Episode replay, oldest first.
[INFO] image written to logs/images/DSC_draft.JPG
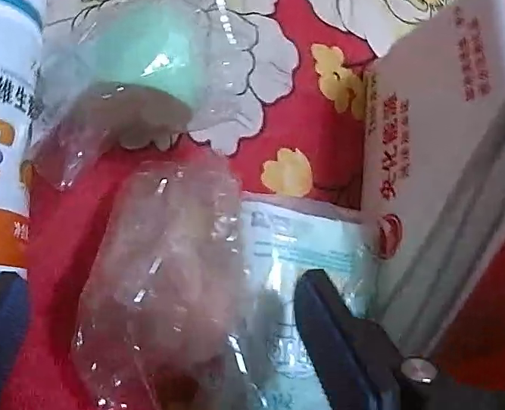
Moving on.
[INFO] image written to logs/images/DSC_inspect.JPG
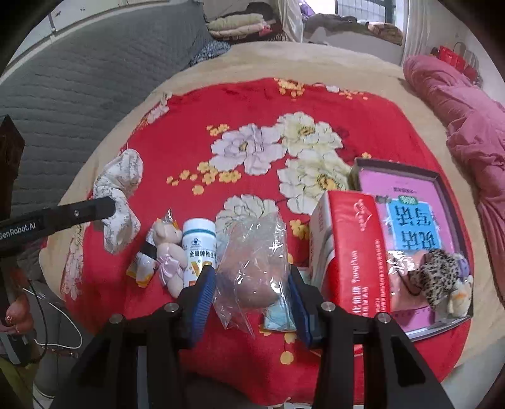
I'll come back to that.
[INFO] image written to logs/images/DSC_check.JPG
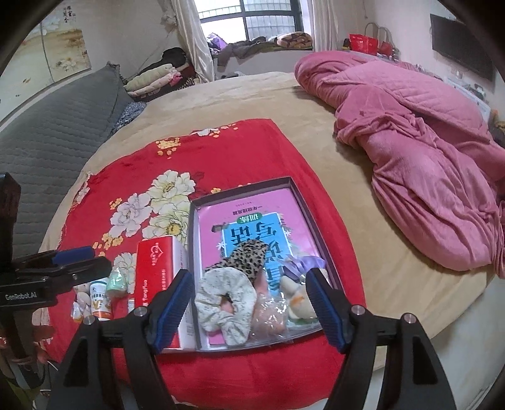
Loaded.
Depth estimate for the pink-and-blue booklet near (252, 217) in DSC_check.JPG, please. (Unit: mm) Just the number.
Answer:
388
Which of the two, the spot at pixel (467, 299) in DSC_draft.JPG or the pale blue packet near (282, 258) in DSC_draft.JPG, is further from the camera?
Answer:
pale blue packet near (282, 258) in DSC_draft.JPG
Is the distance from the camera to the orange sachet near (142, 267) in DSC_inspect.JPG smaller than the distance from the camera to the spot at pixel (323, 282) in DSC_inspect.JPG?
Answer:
No
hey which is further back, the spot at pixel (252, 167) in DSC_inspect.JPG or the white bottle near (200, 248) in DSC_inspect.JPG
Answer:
spot at pixel (252, 167) in DSC_inspect.JPG
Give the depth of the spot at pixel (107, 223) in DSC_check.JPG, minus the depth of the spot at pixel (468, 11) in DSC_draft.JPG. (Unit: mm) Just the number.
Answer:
320
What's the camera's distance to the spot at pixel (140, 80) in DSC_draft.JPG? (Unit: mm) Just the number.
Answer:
122
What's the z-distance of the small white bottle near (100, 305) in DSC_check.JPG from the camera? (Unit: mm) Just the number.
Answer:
271
